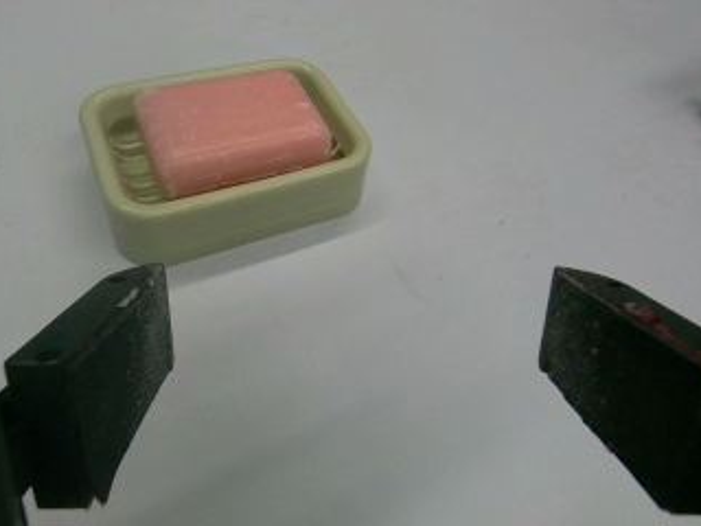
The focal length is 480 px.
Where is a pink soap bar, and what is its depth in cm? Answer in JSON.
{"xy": [235, 130], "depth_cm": 19.9}
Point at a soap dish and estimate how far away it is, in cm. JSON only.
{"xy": [174, 231], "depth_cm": 19.4}
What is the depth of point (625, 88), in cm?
34.5
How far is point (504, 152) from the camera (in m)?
0.284
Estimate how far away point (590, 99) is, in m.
0.331
